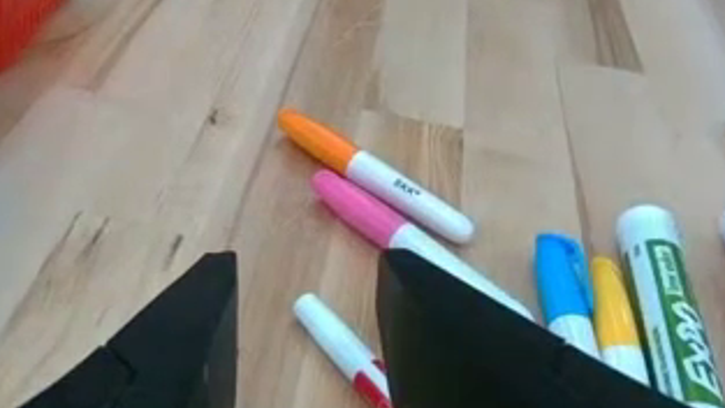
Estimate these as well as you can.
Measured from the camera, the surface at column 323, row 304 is 22.8 cm away.
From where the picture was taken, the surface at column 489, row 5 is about 42.3 cm away.
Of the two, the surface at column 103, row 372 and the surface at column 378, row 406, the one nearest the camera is the surface at column 103, row 372.
